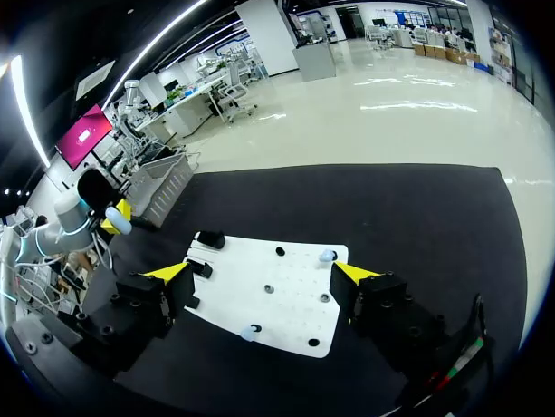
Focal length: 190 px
From the viewpoint of this photo, pixel (246, 177) is 45 cm away.
The distance between the camera and pixel (372, 90) comes out to 216 cm.
From the lens, pixel (140, 169) is about 65 cm away.
The vector from pixel (246, 177) to pixel (187, 45) has a length of 652 cm.
Between pixel (140, 169) and pixel (322, 150), the distance is 147 cm.
The camera is separated from pixel (322, 150) by 167 cm.
